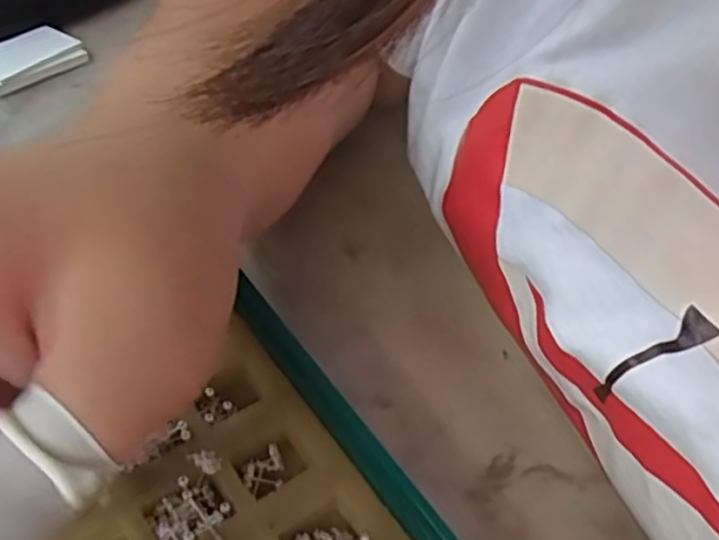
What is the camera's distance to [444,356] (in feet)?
0.80

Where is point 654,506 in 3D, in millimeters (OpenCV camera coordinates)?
(76, 61, 183)

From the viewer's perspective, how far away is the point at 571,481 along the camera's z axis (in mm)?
218

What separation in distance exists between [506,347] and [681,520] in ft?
0.28

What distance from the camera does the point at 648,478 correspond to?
0.18m

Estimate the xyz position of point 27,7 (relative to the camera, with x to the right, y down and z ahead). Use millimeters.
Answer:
(-169, -133, 344)

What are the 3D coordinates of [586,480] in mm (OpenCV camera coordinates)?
(70, 65, 219)

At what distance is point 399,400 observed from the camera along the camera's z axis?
23.1cm

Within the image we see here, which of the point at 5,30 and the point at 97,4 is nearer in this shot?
the point at 5,30

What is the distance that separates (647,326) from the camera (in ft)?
0.57

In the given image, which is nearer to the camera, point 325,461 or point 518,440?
point 325,461

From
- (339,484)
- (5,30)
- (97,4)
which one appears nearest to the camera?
(339,484)

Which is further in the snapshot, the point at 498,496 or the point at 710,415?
the point at 498,496

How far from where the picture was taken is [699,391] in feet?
0.52

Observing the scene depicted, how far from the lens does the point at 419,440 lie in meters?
0.22

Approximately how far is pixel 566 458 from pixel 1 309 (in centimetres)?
17.4

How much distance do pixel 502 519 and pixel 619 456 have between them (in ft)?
0.13

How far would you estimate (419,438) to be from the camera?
0.22 m

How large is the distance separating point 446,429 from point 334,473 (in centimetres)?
5.2

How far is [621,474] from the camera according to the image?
195mm

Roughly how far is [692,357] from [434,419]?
88 mm

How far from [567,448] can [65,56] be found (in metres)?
0.29

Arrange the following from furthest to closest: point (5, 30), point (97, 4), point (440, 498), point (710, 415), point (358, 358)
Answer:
1. point (97, 4)
2. point (5, 30)
3. point (358, 358)
4. point (440, 498)
5. point (710, 415)
